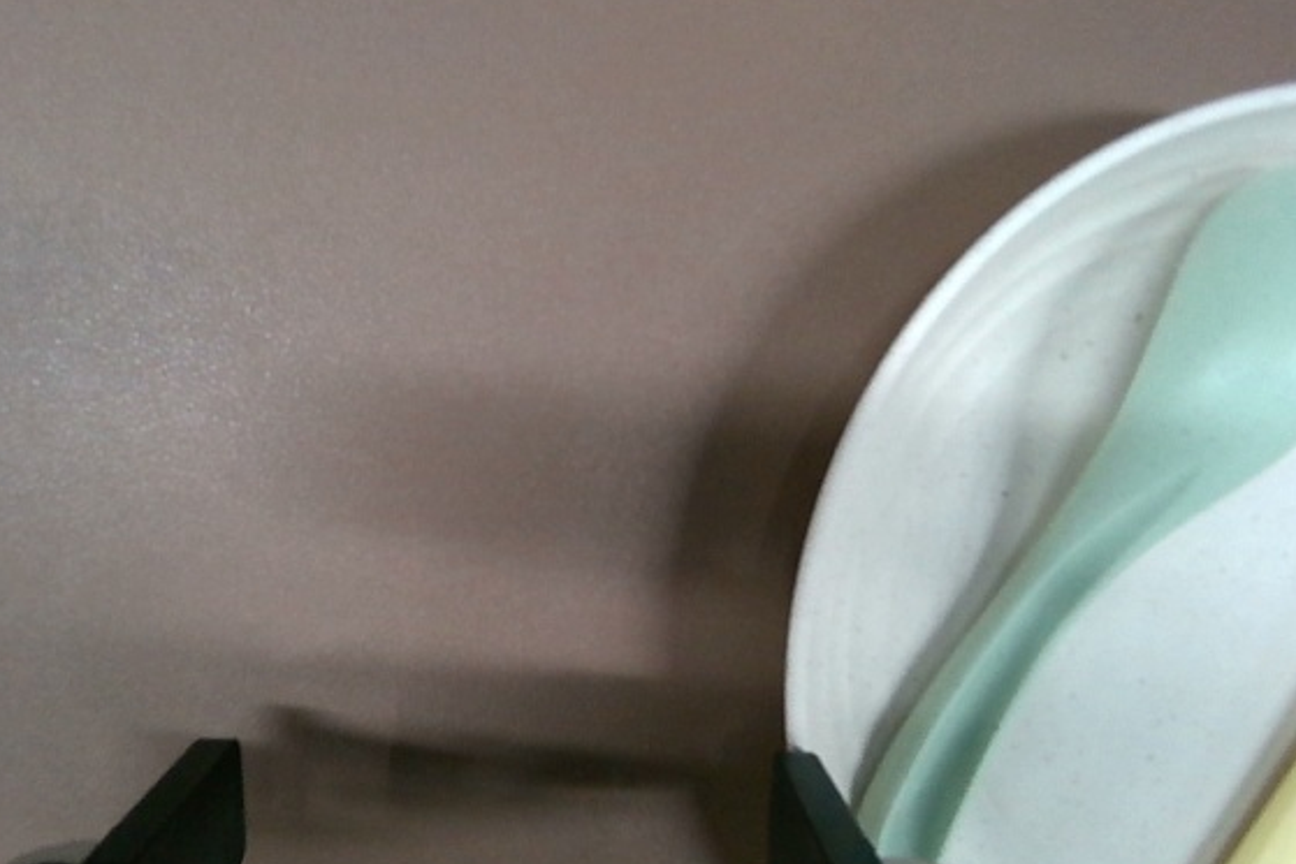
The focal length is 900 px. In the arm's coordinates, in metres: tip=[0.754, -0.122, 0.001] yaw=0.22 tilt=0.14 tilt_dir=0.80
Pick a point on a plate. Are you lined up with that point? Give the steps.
Plate: pixel (1146, 733)
Where the gripper would land: (506, 795)
Gap right in the picture ≈ 0.124 m
Gap up in the picture ≈ 0.007 m
Picture right, in the arm's axes = (cos(yaw), sin(yaw)) = (cos(0.22), sin(0.22)) = (0.976, 0.218)
Picture up, in the arm's axes = (-sin(yaw), cos(yaw)) = (-0.218, 0.976)
Move = gap right × picture right + gap up × picture up = 0.124 × (0.976, 0.218) + 0.007 × (-0.218, 0.976) = (0.119, 0.034) m
Target = tip + move = (0.754, -0.122) + (0.119, 0.034) = (0.873, -0.088) m
Length of the move = √(0.119² + 0.034²) = 0.124 m
Lined up (within 0.02 m)? 0.124 ≥ 0.02, so no
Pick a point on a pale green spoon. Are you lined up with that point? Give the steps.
Pale green spoon: pixel (1209, 413)
Where the gripper would land: (506, 795)
Gap right in the picture ≈ 0.131 m
Gap up in the picture ≈ 0.069 m
Picture right, in the arm's axes = (cos(yaw), sin(yaw)) = (cos(0.22), sin(0.22)) = (0.976, 0.218)
Picture up, in the arm's axes = (-sin(yaw), cos(yaw)) = (-0.218, 0.976)
Move = gap right × picture right + gap up × picture up = 0.131 × (0.976, 0.218) + 0.069 × (-0.218, 0.976) = (0.113, 0.096) m
Target = tip + move = (0.754, -0.122) + (0.113, 0.096) = (0.867, -0.026) m
Length of the move = √(0.113² + 0.096²) = 0.148 m
Lined up (within 0.02 m)? 0.148 ≥ 0.02, so no
